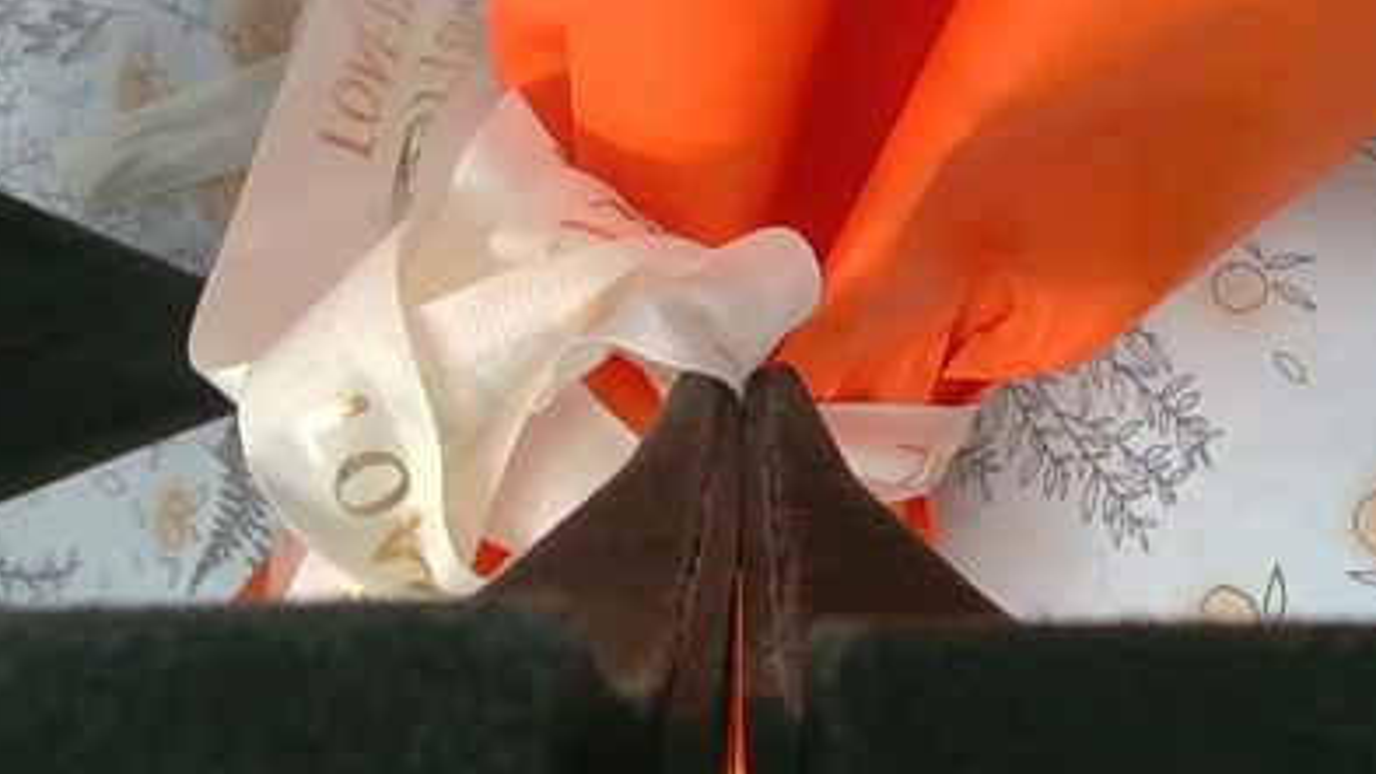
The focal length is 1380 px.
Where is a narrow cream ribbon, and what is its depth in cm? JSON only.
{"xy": [425, 281], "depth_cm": 16.1}
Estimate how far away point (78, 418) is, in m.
0.223
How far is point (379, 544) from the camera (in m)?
0.164
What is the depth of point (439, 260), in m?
0.162
